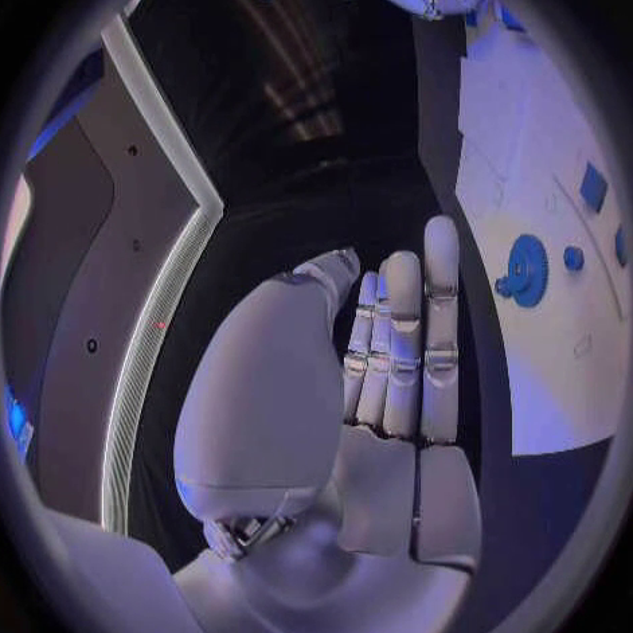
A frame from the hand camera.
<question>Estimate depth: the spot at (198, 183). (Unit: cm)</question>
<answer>About 146.8 cm.</answer>
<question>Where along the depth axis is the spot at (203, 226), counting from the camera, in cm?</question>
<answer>It's roughly 156.3 cm from the lens.</answer>
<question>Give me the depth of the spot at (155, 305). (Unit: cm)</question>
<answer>124.9 cm, roughly.</answer>
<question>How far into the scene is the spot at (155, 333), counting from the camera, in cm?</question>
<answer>I'd estimate 124.5 cm.</answer>
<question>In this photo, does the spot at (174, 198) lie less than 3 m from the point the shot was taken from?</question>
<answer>yes</answer>
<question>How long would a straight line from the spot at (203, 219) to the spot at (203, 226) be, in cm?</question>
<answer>It comes to 6.0 cm.</answer>
